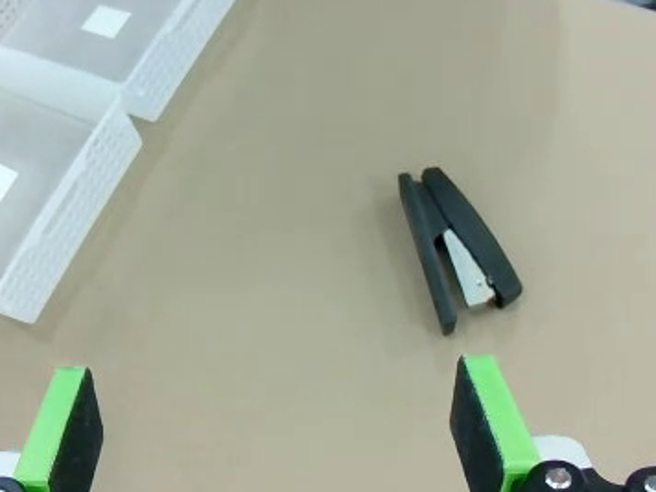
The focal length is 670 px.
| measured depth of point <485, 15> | 568 millimetres |
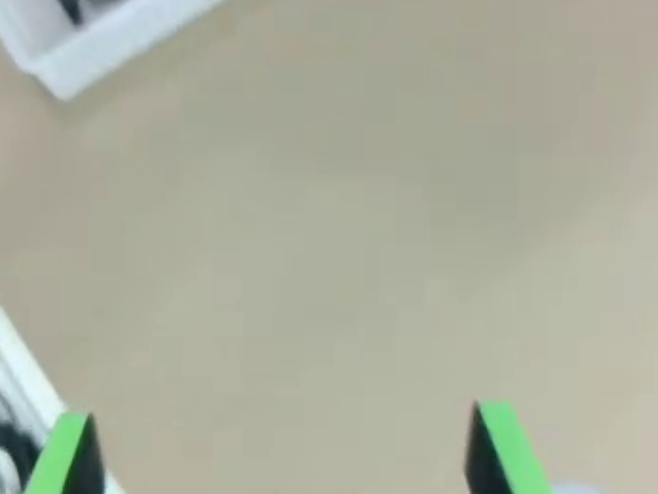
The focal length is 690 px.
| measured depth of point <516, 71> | 509 millimetres |
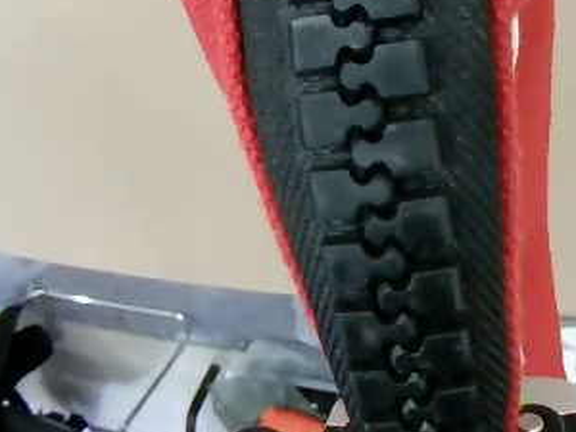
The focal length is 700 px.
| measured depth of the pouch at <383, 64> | 61 millimetres |
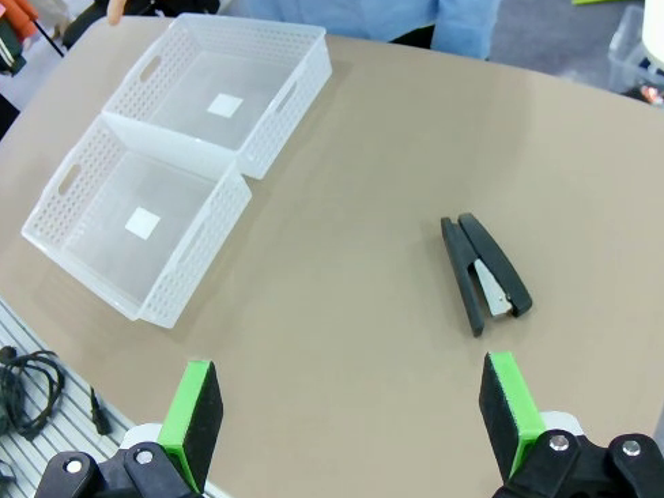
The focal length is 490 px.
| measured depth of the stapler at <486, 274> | 455 millimetres |
